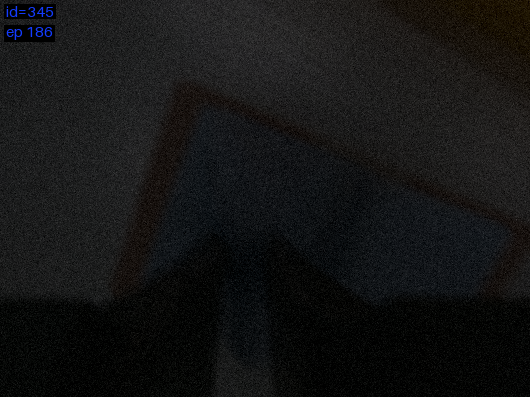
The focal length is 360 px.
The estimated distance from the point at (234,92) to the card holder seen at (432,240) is 106 mm.
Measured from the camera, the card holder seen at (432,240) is 157 mm away.
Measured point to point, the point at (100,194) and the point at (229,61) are 81 mm apart.
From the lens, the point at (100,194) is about 157 mm away.
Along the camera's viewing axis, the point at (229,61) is 141 mm out.
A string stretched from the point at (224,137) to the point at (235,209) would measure 30 mm.
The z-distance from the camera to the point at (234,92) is 144 mm.
